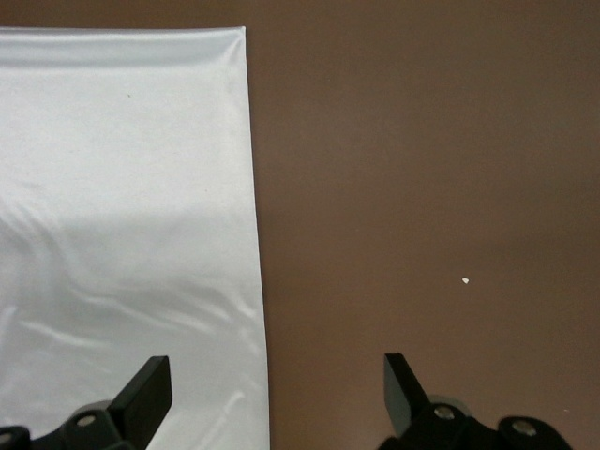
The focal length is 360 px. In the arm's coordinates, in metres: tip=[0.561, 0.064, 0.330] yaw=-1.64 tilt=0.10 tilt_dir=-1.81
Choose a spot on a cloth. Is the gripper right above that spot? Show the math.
Cloth: at (129, 238)
Where the gripper would land: (268, 238)
Gap right in the image ≈ -0.182 m
Gap up in the image ≈ 0.005 m
Image right, in the arm's axes = (cos(yaw), sin(yaw)) = (cos(-1.64), sin(-1.64)) = (-0.069, -0.998)
Image up, in the arm's axes = (-sin(yaw), cos(yaw)) = (0.998, -0.069)
Move = gap right * image right + gap up * image up = -0.182 * (-0.069, -0.998) + 0.005 * (0.998, -0.069) = (0.018, 0.181) m
New position = tip + move = (0.561, 0.064) + (0.018, 0.181) = (0.579, 0.245) m
Length of the move = sqrt(0.018^2 + 0.181^2) = 0.182 m
Lined up (within 0.02 m)? 0.182 >= 0.02, so no
